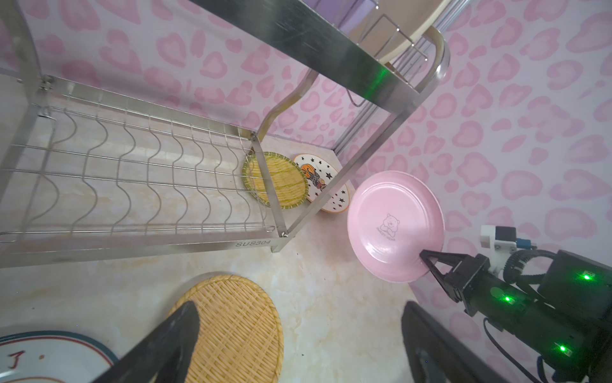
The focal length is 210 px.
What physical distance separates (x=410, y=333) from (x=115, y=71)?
63.8 cm

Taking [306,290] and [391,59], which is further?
[306,290]

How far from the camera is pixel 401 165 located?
0.751 m

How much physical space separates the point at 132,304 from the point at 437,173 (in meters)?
0.779

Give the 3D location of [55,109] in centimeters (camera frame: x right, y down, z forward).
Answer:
(-43.6, -13.8, 38.2)

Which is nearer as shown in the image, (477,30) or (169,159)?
(169,159)

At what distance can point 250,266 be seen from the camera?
16.09 inches

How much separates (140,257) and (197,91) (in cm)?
40.2

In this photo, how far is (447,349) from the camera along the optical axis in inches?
2.60

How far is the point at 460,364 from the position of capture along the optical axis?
0.061 meters

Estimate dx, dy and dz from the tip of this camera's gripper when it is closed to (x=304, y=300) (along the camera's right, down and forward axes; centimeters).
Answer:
(1.0, 15.4, 33.3)

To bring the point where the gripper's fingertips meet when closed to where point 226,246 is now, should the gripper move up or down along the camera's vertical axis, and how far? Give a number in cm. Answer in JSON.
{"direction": "down", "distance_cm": 3.3}

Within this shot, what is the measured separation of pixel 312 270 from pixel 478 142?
55.8cm

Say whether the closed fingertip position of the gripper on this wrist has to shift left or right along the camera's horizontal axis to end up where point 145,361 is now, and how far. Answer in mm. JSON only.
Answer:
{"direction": "left", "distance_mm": 46}

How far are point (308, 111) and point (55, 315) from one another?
704 millimetres

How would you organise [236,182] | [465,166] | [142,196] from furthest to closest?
1. [465,166]
2. [236,182]
3. [142,196]

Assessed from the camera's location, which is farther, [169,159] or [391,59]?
[169,159]

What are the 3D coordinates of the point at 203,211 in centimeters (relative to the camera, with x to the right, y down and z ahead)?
(-18.9, 3.7, 42.2)

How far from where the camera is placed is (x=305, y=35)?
0.147m

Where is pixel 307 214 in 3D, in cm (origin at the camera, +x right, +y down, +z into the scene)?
(1.4, 3.9, 37.6)

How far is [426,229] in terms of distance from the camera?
0.438 metres

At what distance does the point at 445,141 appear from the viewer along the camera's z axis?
25.57 inches

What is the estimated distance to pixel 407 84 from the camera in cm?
21.8

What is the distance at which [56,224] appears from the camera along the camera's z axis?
293 mm

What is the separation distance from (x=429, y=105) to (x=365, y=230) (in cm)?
49.9

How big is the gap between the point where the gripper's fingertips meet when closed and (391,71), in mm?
202

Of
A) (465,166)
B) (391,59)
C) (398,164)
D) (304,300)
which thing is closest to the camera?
(391,59)
